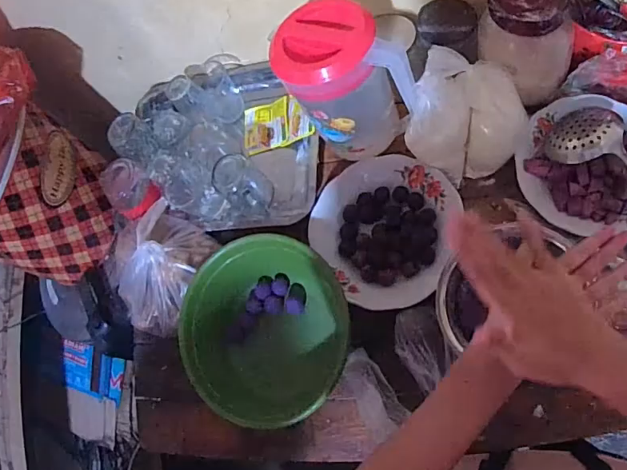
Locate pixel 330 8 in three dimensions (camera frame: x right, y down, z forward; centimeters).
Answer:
(0.5, -25.6, 52.8)

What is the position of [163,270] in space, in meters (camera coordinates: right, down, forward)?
(-0.220, 0.051, 0.684)

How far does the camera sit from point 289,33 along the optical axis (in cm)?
54.3

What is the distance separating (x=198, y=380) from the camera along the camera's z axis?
0.617m

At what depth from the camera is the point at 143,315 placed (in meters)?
0.719

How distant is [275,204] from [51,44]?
0.902 meters

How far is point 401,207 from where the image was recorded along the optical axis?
0.670m

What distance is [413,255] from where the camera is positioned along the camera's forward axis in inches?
24.95

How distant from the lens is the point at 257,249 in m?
0.694

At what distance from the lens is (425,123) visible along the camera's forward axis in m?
0.577

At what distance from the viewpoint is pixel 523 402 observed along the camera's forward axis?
1.814 ft

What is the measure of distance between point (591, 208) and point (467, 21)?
1.013 feet

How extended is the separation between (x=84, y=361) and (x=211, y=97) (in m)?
0.879

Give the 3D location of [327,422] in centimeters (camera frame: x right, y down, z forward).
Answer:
(0.4, 24.2, 61.5)

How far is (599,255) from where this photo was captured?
0.371m
